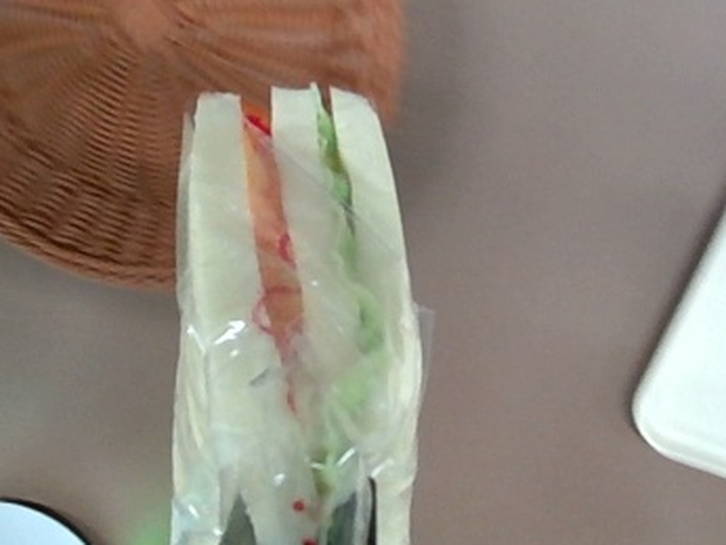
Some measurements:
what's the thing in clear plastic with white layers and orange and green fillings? a wrapped sandwich
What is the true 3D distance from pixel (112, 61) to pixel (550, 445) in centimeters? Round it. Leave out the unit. 36
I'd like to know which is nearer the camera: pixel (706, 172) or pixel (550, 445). pixel (706, 172)
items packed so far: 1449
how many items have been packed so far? 1449 items
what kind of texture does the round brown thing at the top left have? it has a woven wicker texture with lines fanning out from a center.
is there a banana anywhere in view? no, there isn't
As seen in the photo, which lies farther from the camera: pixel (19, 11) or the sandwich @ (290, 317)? pixel (19, 11)
